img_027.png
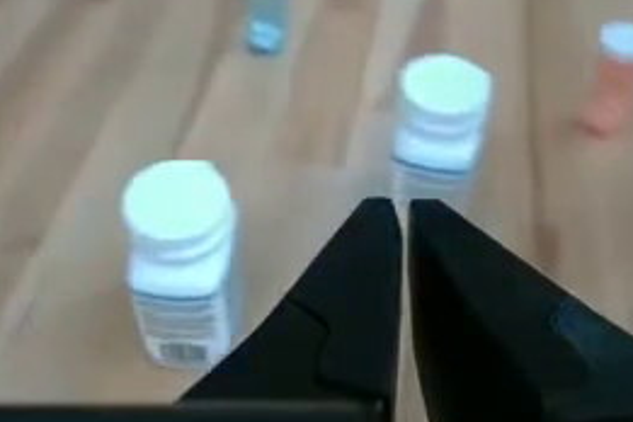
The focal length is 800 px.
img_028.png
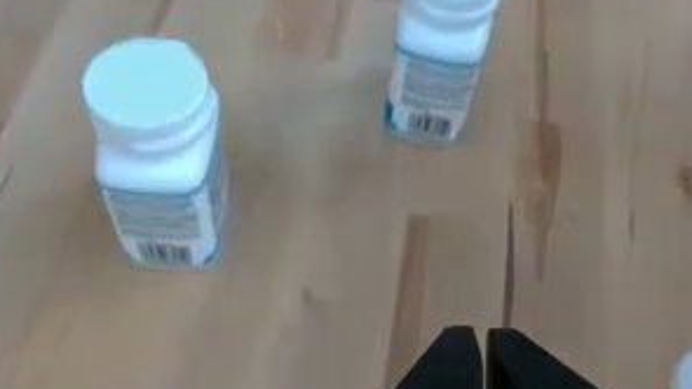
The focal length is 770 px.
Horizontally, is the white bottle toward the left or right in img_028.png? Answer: left
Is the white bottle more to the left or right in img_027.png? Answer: left
